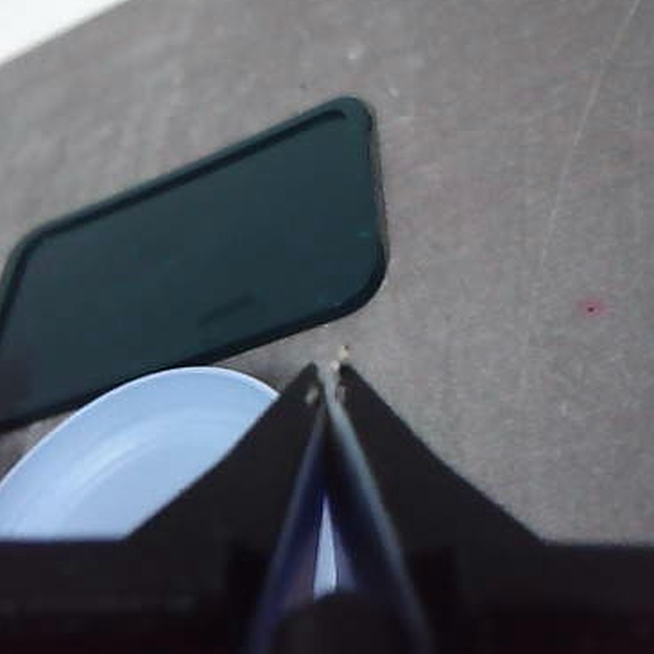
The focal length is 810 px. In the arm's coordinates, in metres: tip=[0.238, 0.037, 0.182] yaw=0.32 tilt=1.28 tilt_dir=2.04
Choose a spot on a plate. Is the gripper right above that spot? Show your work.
Plate: pixel (126, 466)
Spot straight below the gripper: below the picture
Gap right in the picture ≈ -0.190 m
Gap up in the picture ≈ 0.147 m
Picture right, in the arm's axes = (cos(yaw), sin(yaw)) = (cos(0.32), sin(0.32)) = (0.949, 0.315)
Picture up, in the arm's axes = (-sin(yaw), cos(yaw)) = (-0.315, 0.949)
Move = gap right × picture right + gap up × picture up = -0.190 × (0.949, 0.315) + 0.147 × (-0.315, 0.949) = (-0.227, 0.080) m
New position = tip + move = (0.238, 0.037) + (-0.227, 0.080) = (0.011, 0.117) m
Distance to move = √((-0.227)² + 0.080²) = 0.241 m
Lined up (within 0.02 m)? 0.241 ≥ 0.02, so no
